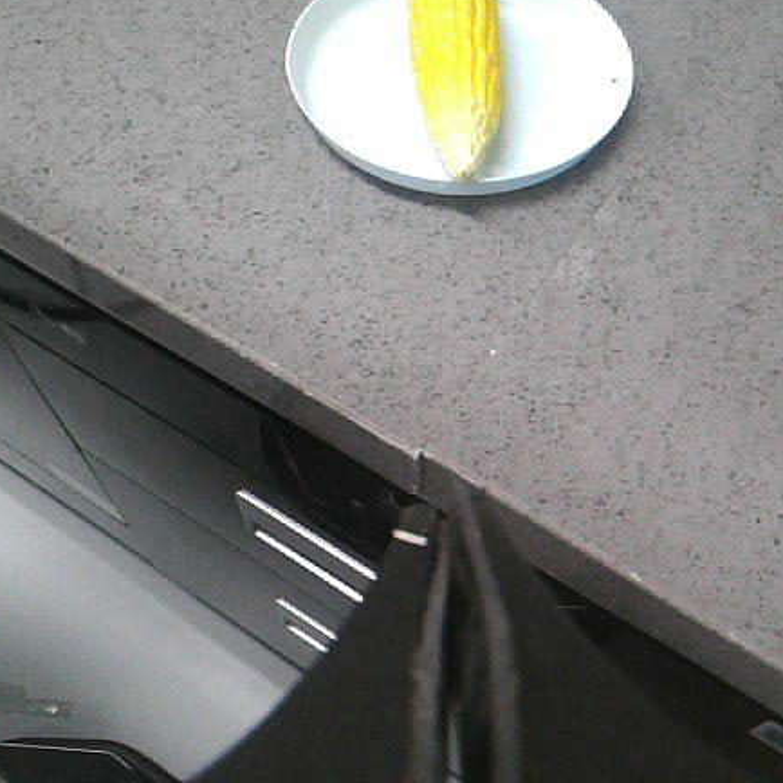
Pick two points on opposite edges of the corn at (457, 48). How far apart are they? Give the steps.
Physical size ≈ 4.4 cm
Edge pixels: (413, 51), (499, 46)
Apparent size = sqrt((499 - 413)^2 + (51 - 46)^2) = 86 px
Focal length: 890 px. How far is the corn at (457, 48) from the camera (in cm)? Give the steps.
Depth = focal length * physical size / apparent size = 890 * 4.4 / 86 = 45.5 cm
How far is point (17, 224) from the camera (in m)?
0.430
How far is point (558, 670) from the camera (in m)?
0.075
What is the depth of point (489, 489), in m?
0.360
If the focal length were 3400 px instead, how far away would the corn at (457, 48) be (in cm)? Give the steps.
Depth = focal length * physical size / apparent size = 3400 * 4.4 / 86 = 174.0 cm
